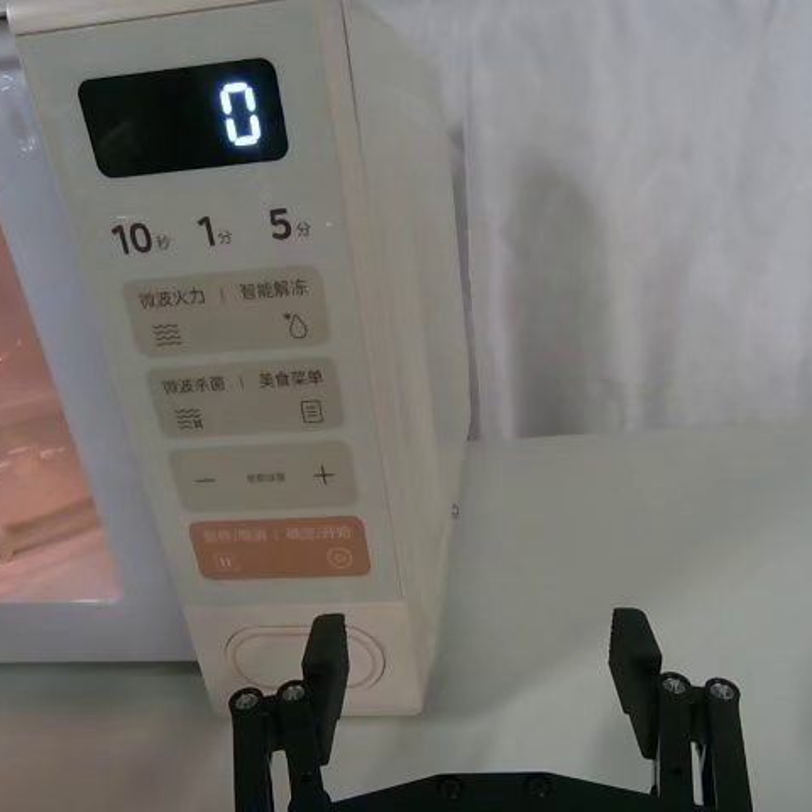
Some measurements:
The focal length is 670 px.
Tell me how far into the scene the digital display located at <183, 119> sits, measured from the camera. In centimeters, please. Close to 16.9cm.
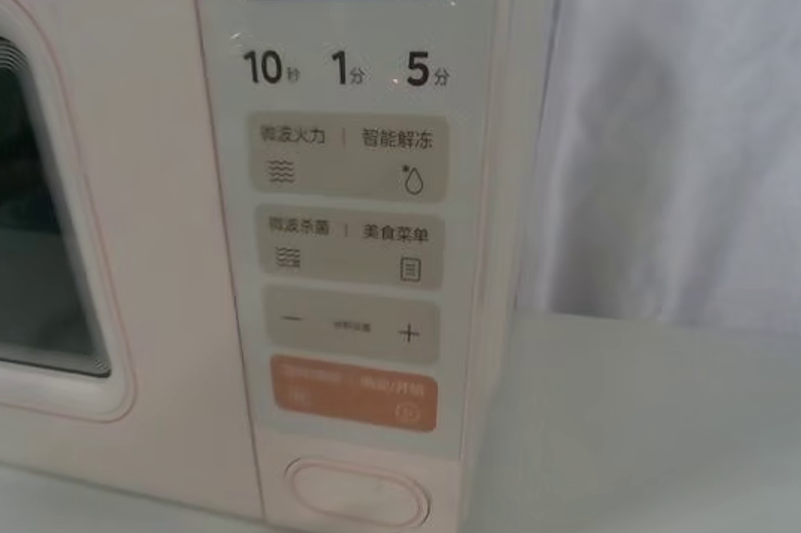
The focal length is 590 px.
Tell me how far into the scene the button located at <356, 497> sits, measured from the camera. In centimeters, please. Close to 22.8cm.
